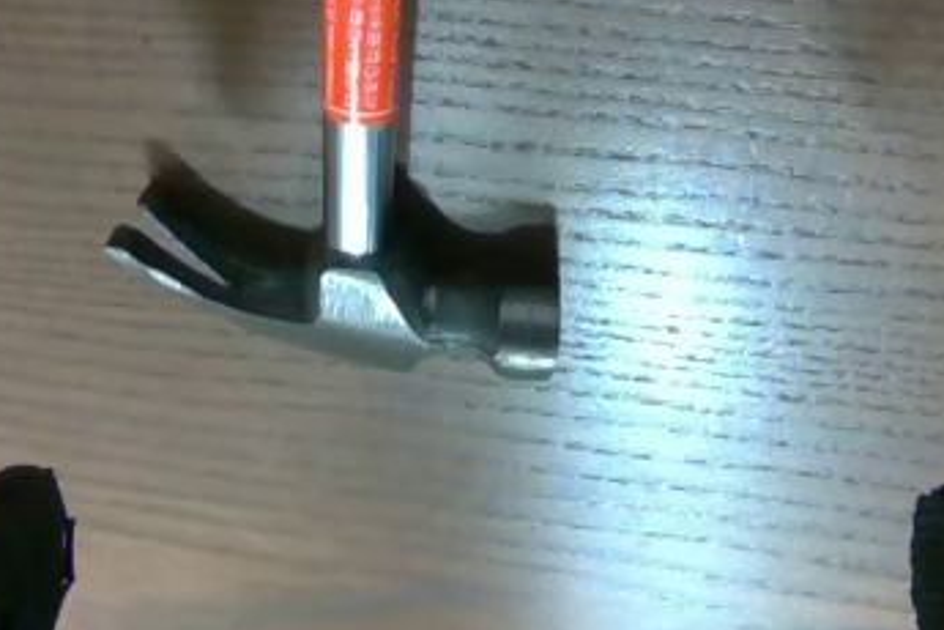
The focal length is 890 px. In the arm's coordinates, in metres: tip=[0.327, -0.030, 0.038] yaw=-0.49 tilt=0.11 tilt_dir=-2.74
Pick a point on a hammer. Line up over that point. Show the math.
Hammer: pixel (387, 288)
Spot straight below the gripper: (505, 308)
Error right in the image ~ -0.016 m
Error up in the image ~ 0.003 m
Image right, in the arm's axes = (cos(yaw), sin(yaw)) = (cos(-0.49), sin(-0.49)) = (0.882, -0.471)
Image up, in the arm's axes = (-sin(yaw), cos(yaw)) = (0.471, 0.882)
Move = error right * image right + error up * image up = -0.016 * (0.882, -0.471) + 0.003 * (0.471, 0.882) = (-0.013, 0.010) m
New position = tip + move = (0.327, -0.030) + (-0.013, 0.010) = (0.314, -0.020) m
Length of the move = sqrt((-0.013)**2 + 0.010**2) = 0.016 m
Already lined up (within 0.02 m)? 0.016 < 0.02, so yes
